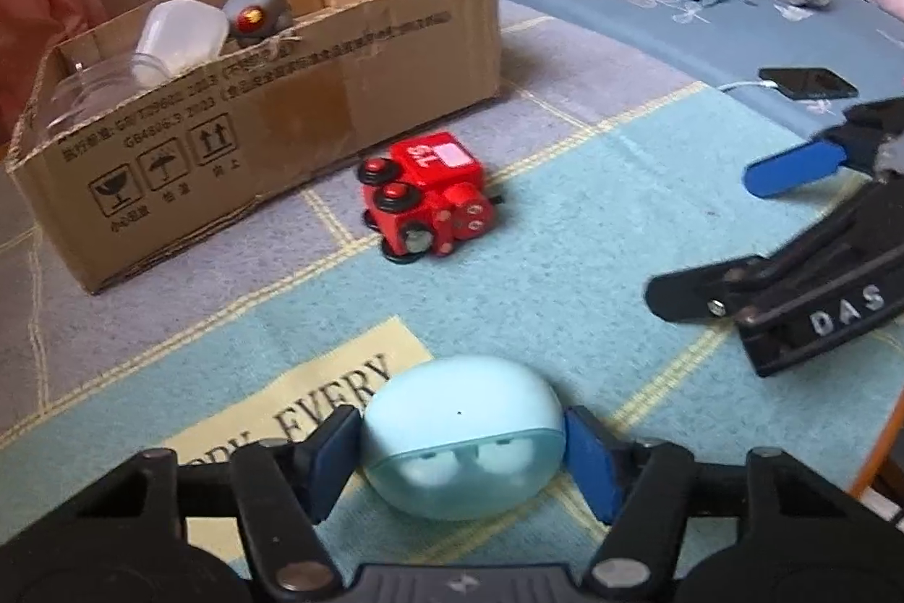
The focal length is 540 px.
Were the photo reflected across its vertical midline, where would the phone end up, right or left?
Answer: left
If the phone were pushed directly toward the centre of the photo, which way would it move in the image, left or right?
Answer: left
